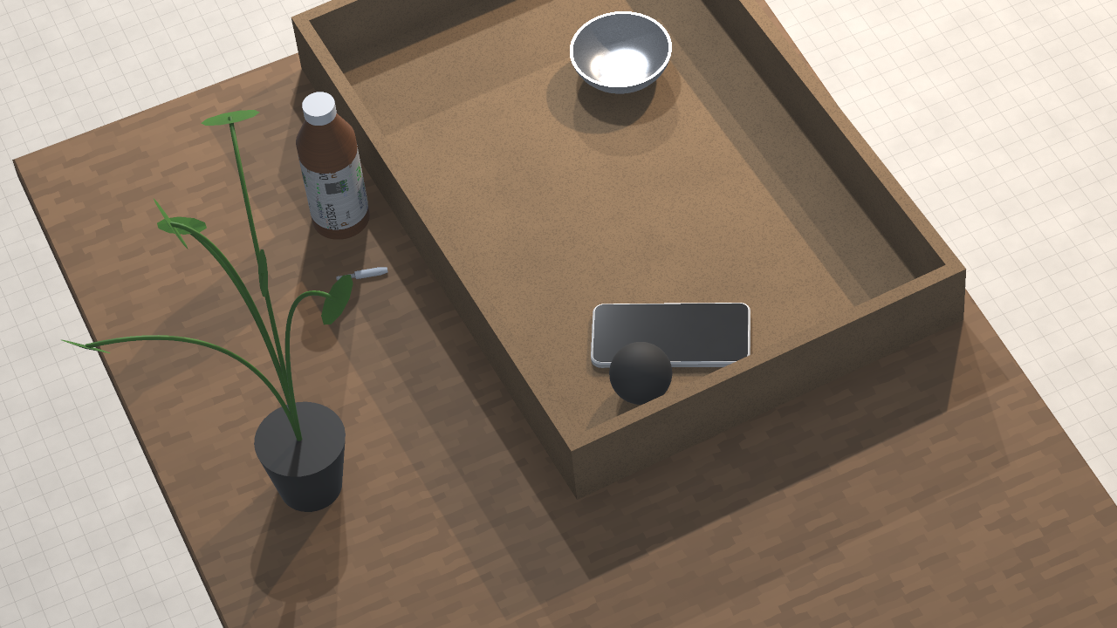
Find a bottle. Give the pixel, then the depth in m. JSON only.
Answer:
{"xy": [331, 170], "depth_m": 2.879}

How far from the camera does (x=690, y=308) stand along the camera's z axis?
286.4cm

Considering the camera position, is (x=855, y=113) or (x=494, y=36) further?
(x=855, y=113)

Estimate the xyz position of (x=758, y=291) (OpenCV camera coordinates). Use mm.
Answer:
(186, -21, 2880)

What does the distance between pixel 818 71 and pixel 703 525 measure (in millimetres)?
1374

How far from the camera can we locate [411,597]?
2.706m

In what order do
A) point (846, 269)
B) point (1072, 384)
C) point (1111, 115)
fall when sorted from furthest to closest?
point (1111, 115), point (1072, 384), point (846, 269)

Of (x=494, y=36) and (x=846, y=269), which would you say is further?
(x=494, y=36)

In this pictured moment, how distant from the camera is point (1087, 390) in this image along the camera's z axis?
11.997 feet

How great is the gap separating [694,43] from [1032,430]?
0.564 m

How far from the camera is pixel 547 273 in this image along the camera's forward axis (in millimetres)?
2912

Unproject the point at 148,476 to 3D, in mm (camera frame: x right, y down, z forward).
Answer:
(-485, 193, 3678)

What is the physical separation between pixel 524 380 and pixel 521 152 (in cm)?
33.5

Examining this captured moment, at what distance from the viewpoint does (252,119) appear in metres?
3.062

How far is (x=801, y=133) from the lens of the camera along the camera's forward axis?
117.93 inches

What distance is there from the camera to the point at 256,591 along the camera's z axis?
8.926 feet

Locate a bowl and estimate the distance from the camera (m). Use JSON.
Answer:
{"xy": [620, 51], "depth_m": 3.072}

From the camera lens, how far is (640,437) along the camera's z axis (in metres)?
2.733

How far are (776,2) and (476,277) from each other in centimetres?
127.1
